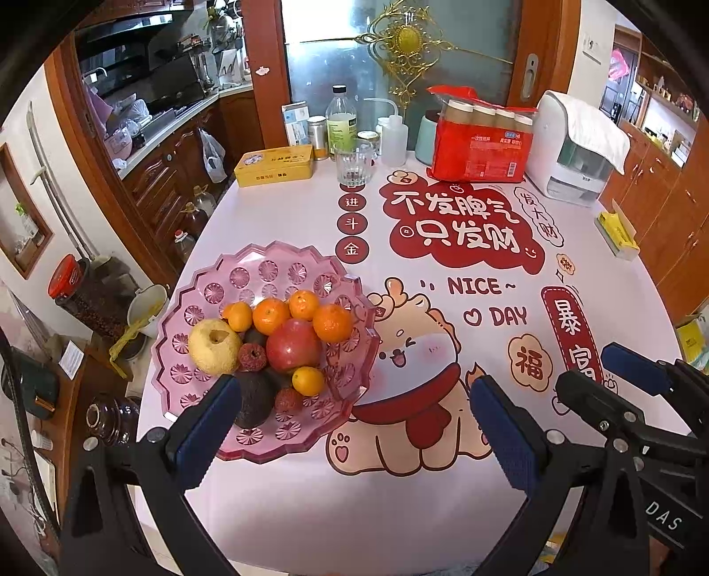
sensor-to-small orange kumquat located at (308, 381) distance - 27 centimeters
extra camera distance the pink scalloped bowl located at (248, 284) compared to the dark avocado located at (255, 401) - 13 centimeters
farther object (the yellow tin located at (275, 165) | the yellow pear located at (214, 346)) - The yellow tin
more distant of the spot at pixel (520, 243) / the red apple located at (294, 346) - The spot at pixel (520, 243)
lens-to-round table located at (310, 510) distance - 23 centimeters
range to the spot at pixel (193, 176) - 138 centimeters
